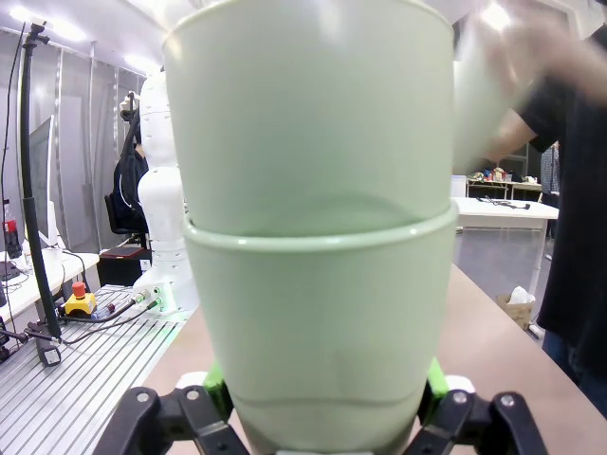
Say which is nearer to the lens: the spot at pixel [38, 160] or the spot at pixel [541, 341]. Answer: The spot at pixel [38, 160].
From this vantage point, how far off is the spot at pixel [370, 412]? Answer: About 0.086 m.
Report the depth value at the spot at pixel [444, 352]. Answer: About 0.471 m.
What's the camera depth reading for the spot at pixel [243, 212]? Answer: About 0.071 m.
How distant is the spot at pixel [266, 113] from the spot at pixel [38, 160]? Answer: About 1.118 m.
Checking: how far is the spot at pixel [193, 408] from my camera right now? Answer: About 0.092 m.
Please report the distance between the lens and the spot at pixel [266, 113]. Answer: About 0.062 m.
